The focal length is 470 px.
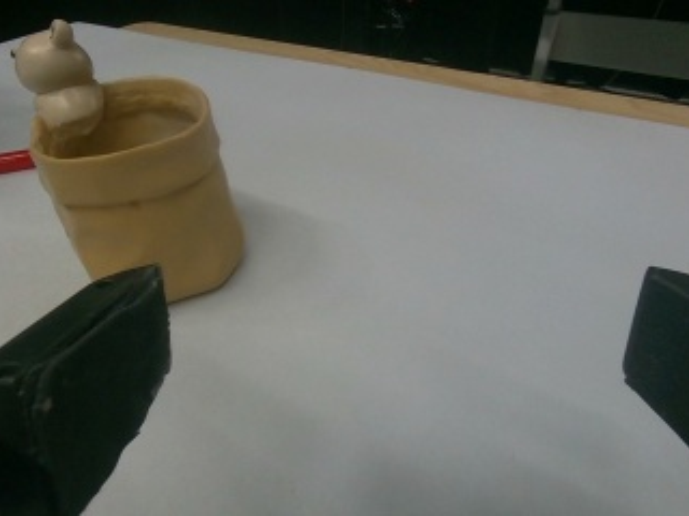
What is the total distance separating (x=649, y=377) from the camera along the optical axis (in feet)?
0.267

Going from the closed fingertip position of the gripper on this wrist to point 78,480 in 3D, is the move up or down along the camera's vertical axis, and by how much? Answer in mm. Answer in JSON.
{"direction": "down", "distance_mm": 23}

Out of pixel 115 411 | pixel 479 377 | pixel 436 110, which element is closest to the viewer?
pixel 115 411

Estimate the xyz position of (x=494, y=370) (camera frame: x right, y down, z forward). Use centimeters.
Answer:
(5.7, 4.3, 17.8)

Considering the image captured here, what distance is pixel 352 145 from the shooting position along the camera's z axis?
1.044ft

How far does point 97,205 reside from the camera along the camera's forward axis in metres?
0.166

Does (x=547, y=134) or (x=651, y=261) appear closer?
(x=651, y=261)

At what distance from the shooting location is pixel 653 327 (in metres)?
0.080

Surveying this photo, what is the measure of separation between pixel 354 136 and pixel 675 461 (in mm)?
256

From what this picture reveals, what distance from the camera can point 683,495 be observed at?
0.465 ft

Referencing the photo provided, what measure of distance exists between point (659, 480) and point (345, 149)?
0.797ft

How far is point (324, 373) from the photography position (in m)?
0.180

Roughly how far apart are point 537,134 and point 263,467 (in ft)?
0.921

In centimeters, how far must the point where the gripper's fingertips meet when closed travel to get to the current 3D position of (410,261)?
11.7

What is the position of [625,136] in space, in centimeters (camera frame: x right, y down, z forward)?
(19.3, -8.4, 31.8)

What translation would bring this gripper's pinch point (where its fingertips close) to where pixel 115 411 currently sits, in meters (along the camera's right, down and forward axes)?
(-0.043, 0.016, -0.043)

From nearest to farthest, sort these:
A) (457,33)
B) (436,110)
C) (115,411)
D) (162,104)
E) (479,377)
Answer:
(115,411), (479,377), (162,104), (436,110), (457,33)

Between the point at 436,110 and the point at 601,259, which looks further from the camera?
the point at 436,110

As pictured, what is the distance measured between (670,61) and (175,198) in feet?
5.604

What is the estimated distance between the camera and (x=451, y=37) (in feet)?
5.575

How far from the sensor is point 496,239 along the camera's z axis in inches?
9.33

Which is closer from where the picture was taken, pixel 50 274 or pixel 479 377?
pixel 479 377

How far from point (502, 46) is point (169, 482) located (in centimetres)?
177.4

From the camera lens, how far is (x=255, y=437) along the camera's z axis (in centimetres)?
16.1

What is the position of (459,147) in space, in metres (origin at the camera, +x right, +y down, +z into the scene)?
(0.077, -0.074, 0.312)

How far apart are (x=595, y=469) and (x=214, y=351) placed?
14.2 cm

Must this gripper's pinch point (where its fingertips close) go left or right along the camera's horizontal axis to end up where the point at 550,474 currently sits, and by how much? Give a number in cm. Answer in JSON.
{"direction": "right", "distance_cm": 5.6}
